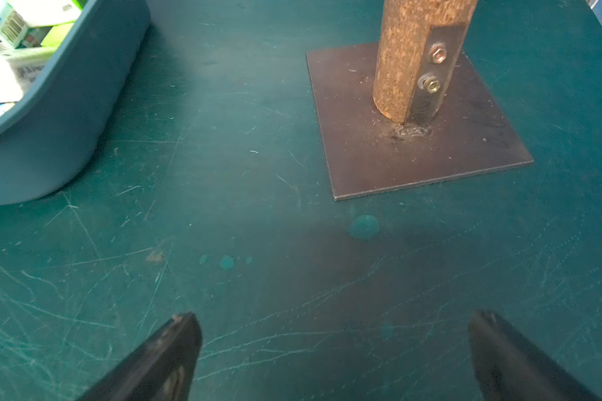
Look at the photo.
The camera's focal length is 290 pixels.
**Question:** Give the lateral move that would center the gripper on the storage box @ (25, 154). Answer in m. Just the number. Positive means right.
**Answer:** -0.182

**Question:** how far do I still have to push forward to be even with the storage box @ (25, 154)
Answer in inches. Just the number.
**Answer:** 3.8

